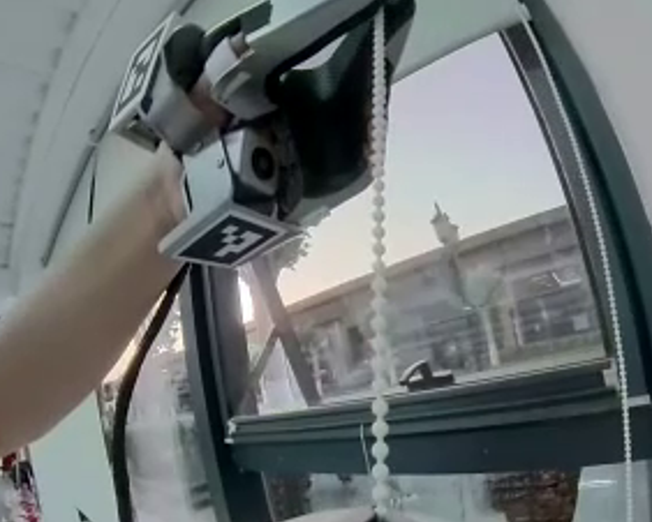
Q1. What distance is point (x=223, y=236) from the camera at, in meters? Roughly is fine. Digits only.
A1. 0.20

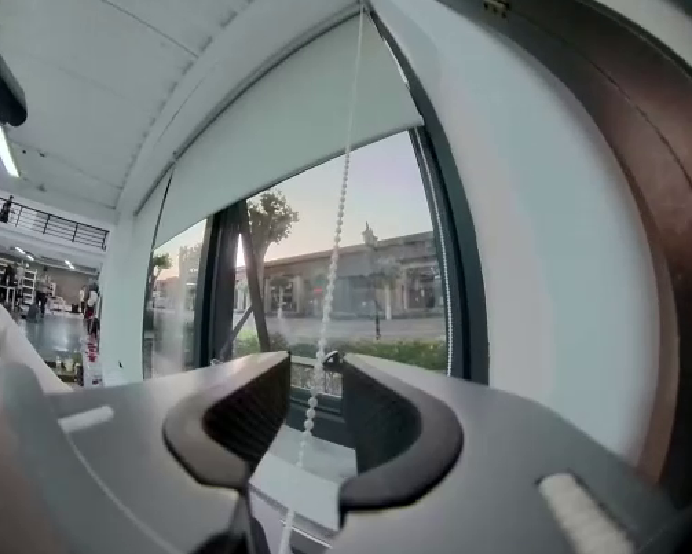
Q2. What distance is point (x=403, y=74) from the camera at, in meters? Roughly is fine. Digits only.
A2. 0.40

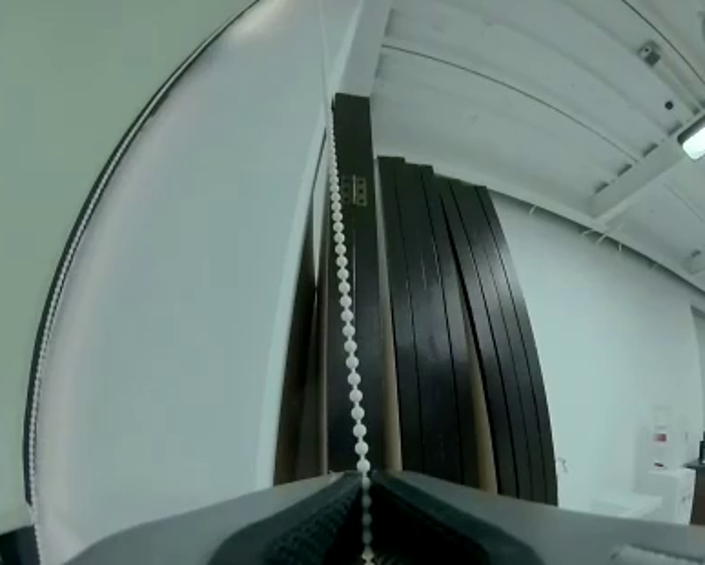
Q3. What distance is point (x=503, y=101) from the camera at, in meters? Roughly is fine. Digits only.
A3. 1.43

